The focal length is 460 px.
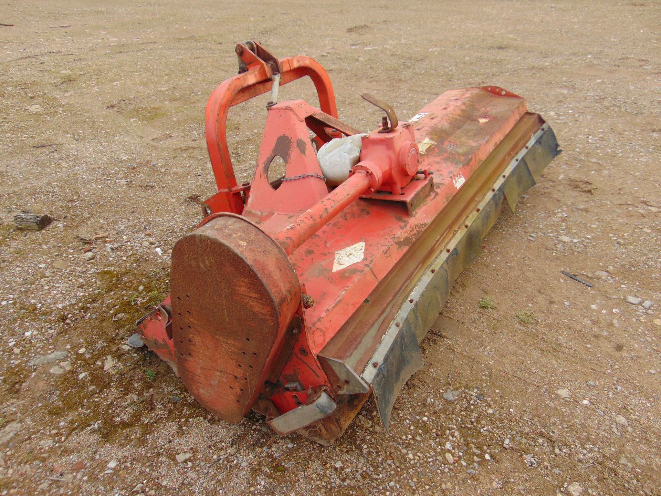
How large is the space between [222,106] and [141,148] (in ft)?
9.51

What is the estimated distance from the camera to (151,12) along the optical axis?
10094 mm

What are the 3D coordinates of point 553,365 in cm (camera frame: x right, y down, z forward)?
(131, 69, 269)

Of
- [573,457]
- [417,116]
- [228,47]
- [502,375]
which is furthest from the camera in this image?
[228,47]

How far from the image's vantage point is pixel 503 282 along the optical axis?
3.33 metres

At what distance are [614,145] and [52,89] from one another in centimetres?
725

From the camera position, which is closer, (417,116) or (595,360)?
(595,360)

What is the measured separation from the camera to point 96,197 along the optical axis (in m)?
4.51

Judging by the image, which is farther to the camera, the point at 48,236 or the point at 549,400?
the point at 48,236

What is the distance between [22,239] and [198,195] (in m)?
1.53

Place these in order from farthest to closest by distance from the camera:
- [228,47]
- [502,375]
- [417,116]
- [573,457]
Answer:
[228,47], [417,116], [502,375], [573,457]

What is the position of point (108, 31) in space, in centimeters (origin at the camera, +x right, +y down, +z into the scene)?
(-427, -417, 886)

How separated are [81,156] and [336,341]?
4.40 metres

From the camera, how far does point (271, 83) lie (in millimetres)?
3271

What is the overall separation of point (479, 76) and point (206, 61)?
435 centimetres

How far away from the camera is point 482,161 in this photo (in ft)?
11.2

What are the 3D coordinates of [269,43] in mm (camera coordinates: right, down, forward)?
(-1102, -3664, 8242)

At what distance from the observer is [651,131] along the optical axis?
4844mm

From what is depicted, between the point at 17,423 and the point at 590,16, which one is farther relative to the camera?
the point at 590,16

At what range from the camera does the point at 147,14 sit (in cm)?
991

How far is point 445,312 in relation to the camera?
10.2ft

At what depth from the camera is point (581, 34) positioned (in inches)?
296

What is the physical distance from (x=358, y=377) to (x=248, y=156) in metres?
3.65
